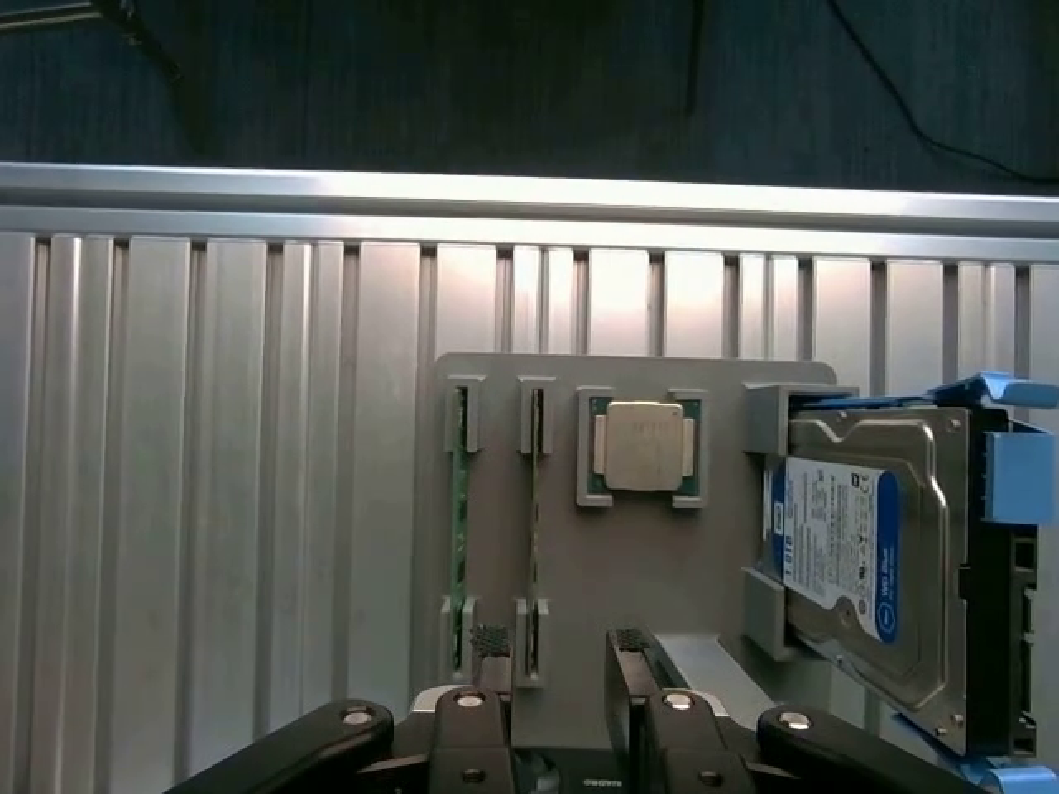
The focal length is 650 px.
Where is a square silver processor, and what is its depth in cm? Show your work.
Location: (641, 445)
Edge pixels: (596, 446), (684, 446)
Span in pixels = 684 − 596 = 88 px
Physical span ≈ 4.3 cm
Distance from the camera = focal length × physical span ÷ span in pixels = 650 × 4.3 ÷ 88 = 31.8 cm
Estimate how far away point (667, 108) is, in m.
1.227
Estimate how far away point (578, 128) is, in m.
1.216
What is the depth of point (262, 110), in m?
1.194
